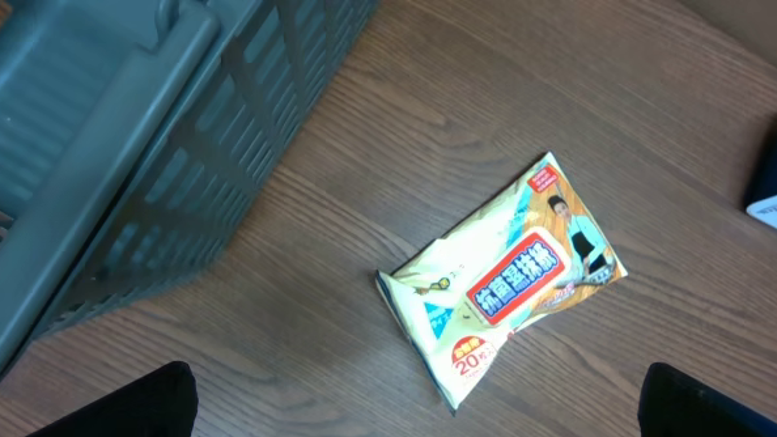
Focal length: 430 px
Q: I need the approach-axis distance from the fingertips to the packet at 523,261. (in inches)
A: ~9.9 inches.
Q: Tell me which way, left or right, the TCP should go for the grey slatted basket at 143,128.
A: Left.
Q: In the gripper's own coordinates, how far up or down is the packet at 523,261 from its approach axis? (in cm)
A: Down 10.8 centimeters.
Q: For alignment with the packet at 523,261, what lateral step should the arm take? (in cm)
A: Right 9.8 centimeters.
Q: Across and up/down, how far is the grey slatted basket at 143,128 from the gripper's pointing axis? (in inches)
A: Left 3.3 inches, up 1.8 inches.
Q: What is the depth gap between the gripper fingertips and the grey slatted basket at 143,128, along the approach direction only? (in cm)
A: ~6.2 centimeters.
